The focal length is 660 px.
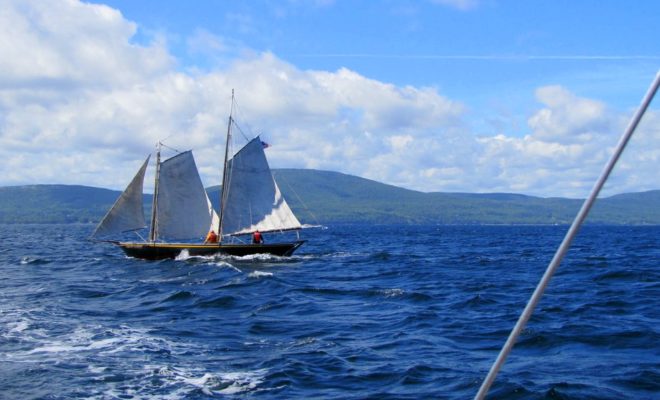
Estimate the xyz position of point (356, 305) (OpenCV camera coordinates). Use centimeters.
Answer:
(141, 560, 3522)

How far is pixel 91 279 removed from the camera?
167 feet

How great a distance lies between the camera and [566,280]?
46875 mm

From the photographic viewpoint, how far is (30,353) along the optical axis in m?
23.2

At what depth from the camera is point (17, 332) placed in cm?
2709

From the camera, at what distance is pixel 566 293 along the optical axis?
39125mm

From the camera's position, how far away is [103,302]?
123 feet

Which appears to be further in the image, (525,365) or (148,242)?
(148,242)

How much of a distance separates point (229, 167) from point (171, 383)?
151ft

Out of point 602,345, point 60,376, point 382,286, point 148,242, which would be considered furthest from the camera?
point 148,242

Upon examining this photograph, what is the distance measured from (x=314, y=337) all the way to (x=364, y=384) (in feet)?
23.6

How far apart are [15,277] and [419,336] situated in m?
38.4

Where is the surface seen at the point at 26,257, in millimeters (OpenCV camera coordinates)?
(-34726, 6579, 75875)

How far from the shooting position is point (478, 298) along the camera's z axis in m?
36.7

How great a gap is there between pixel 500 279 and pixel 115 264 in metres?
38.2

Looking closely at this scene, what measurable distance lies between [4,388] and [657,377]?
18.6 m

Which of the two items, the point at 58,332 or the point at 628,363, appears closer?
the point at 628,363

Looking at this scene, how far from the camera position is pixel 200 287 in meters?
43.8

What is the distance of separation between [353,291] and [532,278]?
1624 centimetres

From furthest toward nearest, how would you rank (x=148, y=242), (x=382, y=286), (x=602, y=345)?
(x=148, y=242), (x=382, y=286), (x=602, y=345)

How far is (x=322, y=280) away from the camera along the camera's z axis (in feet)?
159

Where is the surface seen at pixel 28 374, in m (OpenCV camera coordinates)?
(-9.14, 5.29, 20.11)

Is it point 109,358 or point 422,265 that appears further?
point 422,265
